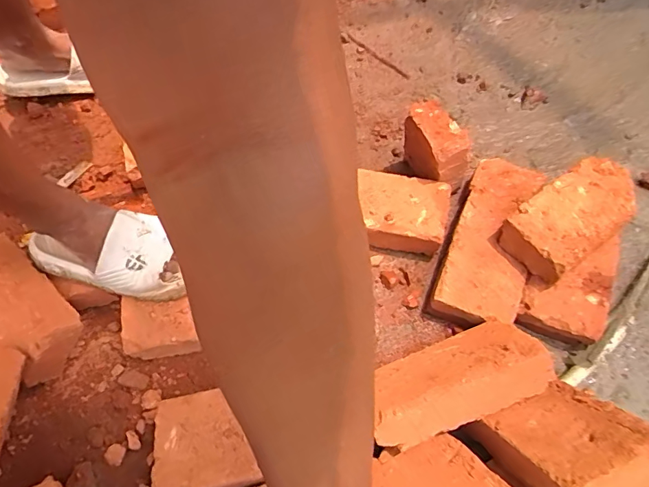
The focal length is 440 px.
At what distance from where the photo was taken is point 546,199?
0.596 meters

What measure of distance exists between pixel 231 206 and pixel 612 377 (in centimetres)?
62.9

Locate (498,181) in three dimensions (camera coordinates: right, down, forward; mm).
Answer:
(271, -97, 690)

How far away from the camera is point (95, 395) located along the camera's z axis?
1.836 feet

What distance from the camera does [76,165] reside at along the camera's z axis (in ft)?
2.479

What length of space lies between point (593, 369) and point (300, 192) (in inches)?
23.27

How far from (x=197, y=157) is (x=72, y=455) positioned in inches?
21.67

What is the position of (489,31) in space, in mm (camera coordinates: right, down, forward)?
(362, -466, 974)

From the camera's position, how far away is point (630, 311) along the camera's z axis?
2.001 feet

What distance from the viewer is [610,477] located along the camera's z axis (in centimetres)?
35.3

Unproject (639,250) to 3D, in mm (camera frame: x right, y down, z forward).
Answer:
(473, 10, 669)

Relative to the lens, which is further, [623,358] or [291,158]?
[623,358]

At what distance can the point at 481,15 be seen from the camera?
38.91 inches

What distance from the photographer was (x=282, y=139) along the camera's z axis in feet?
0.423

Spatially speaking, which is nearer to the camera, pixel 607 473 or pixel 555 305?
pixel 607 473

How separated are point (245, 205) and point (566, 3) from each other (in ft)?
3.879

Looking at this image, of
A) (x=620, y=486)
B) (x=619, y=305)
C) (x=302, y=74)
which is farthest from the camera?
(x=619, y=305)

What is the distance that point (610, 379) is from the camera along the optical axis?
0.581 metres

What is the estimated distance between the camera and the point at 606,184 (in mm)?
609

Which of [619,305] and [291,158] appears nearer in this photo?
[291,158]

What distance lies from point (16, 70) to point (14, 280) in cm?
47.6

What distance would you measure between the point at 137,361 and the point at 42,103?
0.572 meters

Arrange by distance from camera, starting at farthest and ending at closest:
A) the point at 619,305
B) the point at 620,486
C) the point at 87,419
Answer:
the point at 619,305 → the point at 87,419 → the point at 620,486
